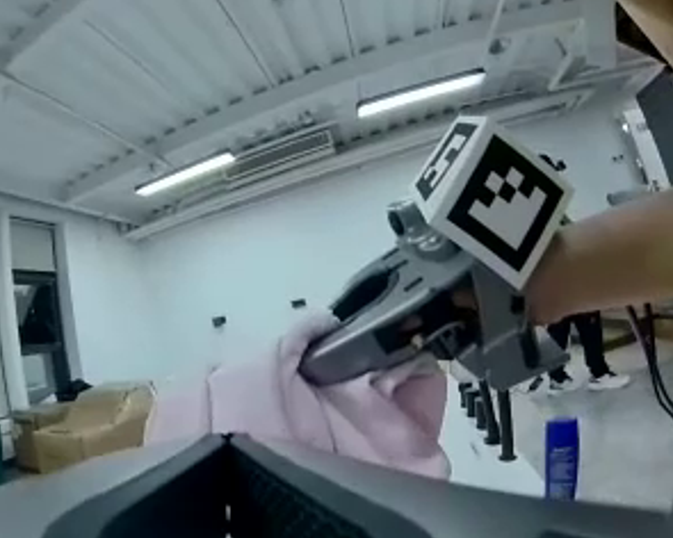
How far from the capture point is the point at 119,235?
404.9 centimetres

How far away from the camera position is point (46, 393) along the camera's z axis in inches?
103.68

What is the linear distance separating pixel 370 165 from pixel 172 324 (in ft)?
11.06

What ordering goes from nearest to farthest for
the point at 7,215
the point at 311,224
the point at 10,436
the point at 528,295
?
the point at 528,295
the point at 10,436
the point at 7,215
the point at 311,224

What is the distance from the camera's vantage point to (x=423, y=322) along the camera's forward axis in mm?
211

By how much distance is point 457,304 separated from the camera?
0.675ft

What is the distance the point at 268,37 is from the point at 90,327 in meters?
3.53

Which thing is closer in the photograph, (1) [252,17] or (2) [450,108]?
(1) [252,17]

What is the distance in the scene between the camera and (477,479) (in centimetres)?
72.9

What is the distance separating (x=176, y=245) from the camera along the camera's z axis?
435.6 centimetres

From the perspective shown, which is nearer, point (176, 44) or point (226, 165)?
point (176, 44)

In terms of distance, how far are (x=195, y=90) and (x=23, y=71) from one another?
1.33m

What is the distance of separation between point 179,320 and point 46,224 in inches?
85.54

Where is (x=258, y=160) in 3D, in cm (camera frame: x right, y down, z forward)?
(-81.8, -122.0, 367.7)

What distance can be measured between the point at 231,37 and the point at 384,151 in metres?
2.28

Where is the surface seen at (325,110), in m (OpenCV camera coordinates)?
(-0.055, -1.609, 3.389)

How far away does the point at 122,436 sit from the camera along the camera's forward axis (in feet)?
6.07

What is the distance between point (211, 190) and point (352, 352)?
4.26m

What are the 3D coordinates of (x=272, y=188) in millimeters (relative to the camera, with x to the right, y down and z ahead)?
(-740, -988, 4069)

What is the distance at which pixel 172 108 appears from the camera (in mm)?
2553

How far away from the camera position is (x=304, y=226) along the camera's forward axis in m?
4.27

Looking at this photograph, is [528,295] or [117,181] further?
[117,181]

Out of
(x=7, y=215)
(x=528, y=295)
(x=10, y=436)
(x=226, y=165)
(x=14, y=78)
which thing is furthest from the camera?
(x=226, y=165)
